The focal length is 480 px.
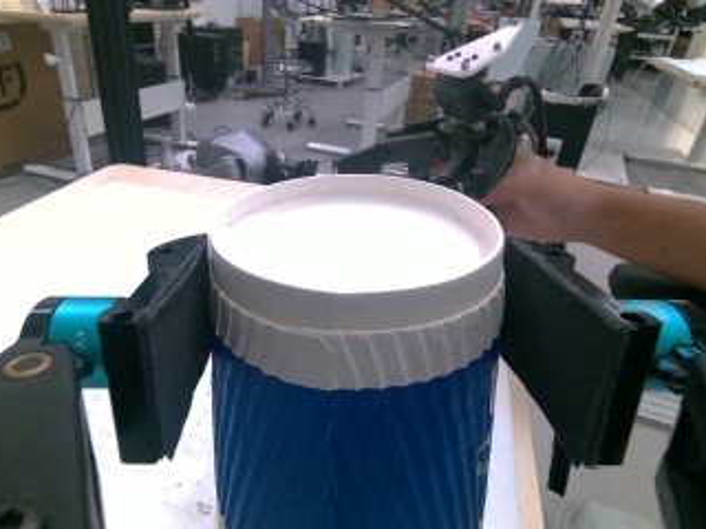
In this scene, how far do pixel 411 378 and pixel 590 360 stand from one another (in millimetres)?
28

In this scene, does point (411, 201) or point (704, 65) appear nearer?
point (411, 201)

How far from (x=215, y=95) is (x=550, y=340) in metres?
4.213

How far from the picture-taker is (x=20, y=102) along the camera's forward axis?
2.143 metres

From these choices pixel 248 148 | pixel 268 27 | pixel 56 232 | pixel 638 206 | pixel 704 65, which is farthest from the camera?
pixel 268 27

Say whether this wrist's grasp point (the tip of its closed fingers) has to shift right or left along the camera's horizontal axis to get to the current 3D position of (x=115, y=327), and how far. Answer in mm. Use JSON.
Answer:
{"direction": "left", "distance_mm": 36}

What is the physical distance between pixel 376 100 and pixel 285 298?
112.31 inches

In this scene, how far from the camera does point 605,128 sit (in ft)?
12.092

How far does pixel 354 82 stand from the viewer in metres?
5.094

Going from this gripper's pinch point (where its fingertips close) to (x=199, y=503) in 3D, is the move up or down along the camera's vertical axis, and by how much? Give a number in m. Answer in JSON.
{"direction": "down", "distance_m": 0.122}

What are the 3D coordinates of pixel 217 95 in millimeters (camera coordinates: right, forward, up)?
(-1134, 3882, 1409)

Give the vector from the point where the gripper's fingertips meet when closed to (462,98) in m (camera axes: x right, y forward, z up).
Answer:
(0.078, 0.243, 0.128)

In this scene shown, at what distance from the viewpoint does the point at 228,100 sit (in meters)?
3.953

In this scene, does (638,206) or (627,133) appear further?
(627,133)

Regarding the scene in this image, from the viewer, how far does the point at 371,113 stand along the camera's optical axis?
2.808 m

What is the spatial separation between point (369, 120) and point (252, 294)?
9.466 ft

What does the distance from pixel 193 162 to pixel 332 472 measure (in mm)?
2390

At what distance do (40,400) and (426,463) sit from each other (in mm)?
61

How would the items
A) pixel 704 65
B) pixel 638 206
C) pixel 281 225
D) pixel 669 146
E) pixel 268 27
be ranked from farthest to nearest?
1. pixel 268 27
2. pixel 669 146
3. pixel 704 65
4. pixel 638 206
5. pixel 281 225

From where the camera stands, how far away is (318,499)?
82mm

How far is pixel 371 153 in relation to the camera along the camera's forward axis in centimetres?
40.8

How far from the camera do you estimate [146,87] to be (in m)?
2.430

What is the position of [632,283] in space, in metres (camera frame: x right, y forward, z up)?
(0.227, 0.412, -0.015)

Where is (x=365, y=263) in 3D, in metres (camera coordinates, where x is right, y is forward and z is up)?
(0.002, 0.088, 0.000)

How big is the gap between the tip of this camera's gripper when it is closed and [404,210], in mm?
22

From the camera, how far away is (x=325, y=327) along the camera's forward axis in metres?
0.076

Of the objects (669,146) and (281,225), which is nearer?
(281,225)
